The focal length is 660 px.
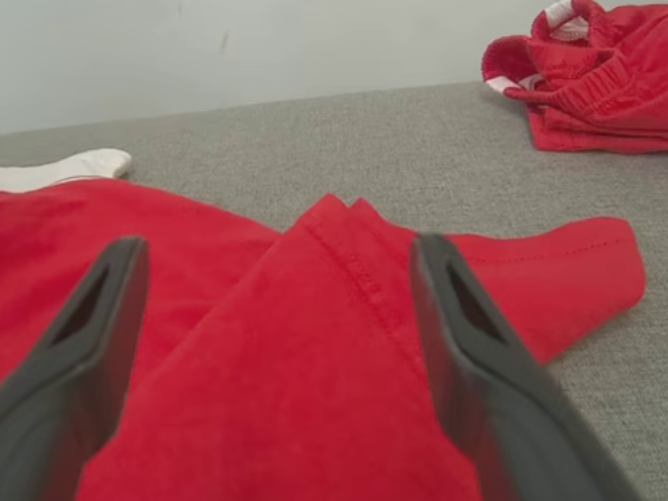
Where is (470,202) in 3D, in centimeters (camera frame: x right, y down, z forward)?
(6.0, -2.1, 29.2)

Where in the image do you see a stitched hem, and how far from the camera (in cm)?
(367, 281), 22.2 cm

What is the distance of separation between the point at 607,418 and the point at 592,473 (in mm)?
141

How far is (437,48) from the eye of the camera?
55.5 cm

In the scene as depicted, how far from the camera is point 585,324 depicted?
215 millimetres

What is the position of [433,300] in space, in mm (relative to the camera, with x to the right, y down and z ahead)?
(14, 7, 97)

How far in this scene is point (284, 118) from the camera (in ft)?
1.302

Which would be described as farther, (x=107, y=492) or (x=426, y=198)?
(x=426, y=198)

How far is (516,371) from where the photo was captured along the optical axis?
0.084m

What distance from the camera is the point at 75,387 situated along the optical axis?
7.8 cm

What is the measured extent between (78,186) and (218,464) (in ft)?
0.524

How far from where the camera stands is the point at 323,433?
0.624 feet

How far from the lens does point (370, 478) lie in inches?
7.11

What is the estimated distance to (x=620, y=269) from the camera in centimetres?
22.6

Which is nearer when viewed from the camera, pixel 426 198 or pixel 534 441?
pixel 534 441

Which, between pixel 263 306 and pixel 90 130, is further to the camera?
pixel 90 130

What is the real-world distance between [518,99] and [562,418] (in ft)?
1.001

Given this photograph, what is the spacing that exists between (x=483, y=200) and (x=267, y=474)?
16.1cm
